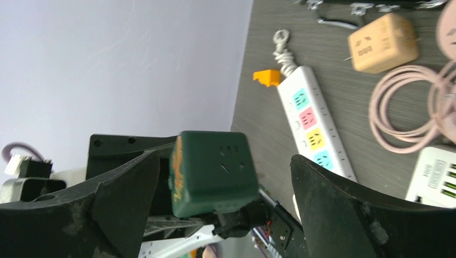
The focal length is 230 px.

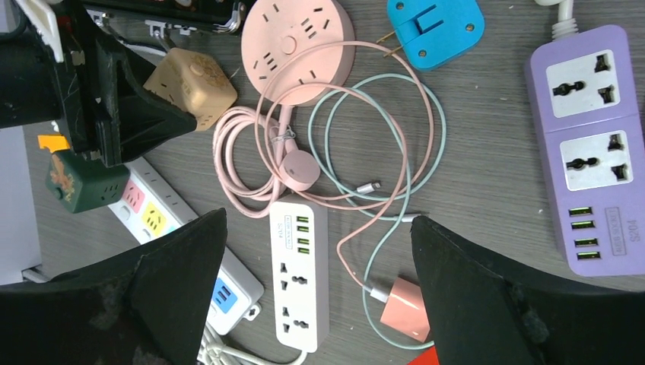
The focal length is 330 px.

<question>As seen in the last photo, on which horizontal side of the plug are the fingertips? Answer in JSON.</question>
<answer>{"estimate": "right"}</answer>
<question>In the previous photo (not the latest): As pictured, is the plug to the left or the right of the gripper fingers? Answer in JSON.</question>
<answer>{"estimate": "right"}</answer>
